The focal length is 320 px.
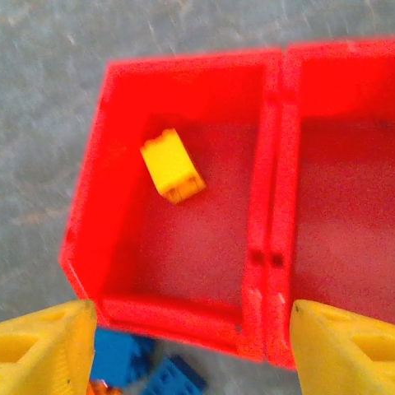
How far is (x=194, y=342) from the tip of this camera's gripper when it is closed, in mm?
120

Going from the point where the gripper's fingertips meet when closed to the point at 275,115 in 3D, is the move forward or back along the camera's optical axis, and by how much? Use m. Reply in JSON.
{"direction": "forward", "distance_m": 0.083}

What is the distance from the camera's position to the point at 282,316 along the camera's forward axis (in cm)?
15.9

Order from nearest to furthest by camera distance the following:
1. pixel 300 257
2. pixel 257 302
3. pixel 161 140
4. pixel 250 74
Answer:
pixel 257 302, pixel 250 74, pixel 300 257, pixel 161 140

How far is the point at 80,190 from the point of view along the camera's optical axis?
20.2 centimetres

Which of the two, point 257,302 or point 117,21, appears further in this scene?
point 117,21

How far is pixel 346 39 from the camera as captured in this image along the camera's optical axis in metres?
0.263

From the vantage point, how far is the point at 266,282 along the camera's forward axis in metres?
0.154

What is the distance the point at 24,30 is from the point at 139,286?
357 mm

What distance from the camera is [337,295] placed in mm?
212

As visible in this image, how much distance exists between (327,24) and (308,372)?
28.2 cm

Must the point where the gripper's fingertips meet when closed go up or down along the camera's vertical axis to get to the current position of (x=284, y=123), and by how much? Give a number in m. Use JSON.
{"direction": "up", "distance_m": 0.074}

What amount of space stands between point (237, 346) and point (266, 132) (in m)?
0.125

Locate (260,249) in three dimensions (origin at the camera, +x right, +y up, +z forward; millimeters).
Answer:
(31, -26, 158)

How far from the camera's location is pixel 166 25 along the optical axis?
32.5 cm

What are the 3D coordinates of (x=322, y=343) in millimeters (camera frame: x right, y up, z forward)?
(28, -33, 74)

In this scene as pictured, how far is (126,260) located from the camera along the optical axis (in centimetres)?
24.4

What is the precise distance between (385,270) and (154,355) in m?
0.171

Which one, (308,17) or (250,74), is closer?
(250,74)

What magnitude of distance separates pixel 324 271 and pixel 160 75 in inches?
6.79

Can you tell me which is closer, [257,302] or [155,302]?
[257,302]

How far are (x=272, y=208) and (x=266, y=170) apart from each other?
0.021 meters

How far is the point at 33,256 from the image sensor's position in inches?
11.57

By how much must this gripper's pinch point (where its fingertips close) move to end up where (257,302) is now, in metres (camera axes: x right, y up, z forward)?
(0.031, -0.017, 0.064)

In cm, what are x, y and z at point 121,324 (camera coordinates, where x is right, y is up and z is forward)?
(-5.1, -8.6, 21.6)

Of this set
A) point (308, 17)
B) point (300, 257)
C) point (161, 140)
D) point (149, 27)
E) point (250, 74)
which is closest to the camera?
point (250, 74)

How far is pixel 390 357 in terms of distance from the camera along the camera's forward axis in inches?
2.83
